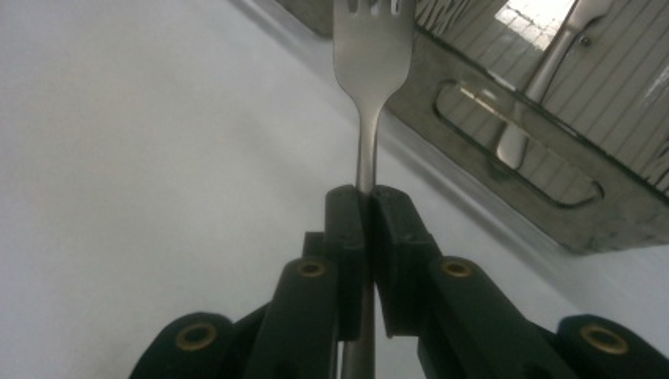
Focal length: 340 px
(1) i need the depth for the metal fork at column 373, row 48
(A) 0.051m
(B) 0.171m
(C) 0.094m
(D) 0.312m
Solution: C
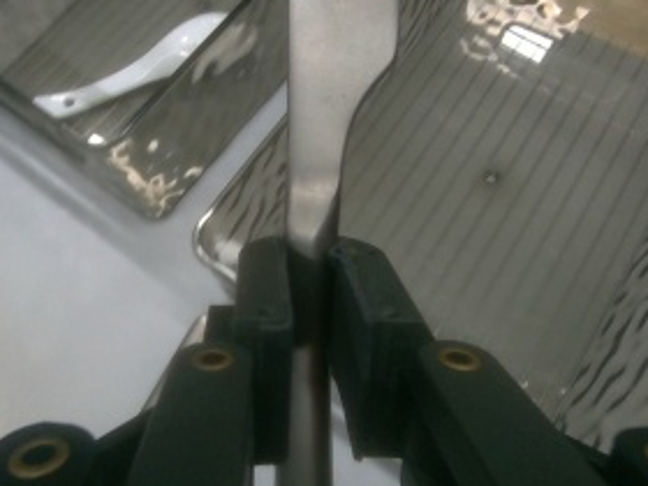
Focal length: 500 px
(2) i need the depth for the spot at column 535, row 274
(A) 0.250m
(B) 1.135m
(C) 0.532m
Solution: A
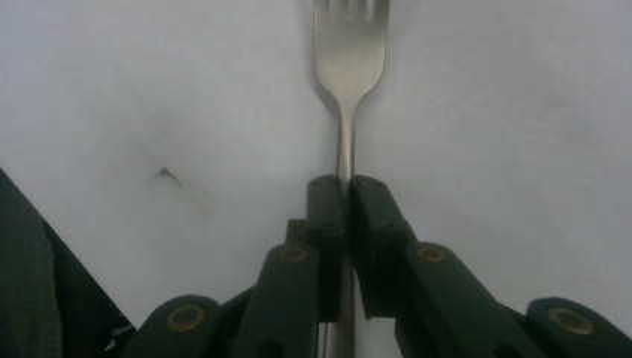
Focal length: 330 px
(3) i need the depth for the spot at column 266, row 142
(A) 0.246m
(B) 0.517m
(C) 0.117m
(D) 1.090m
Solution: C
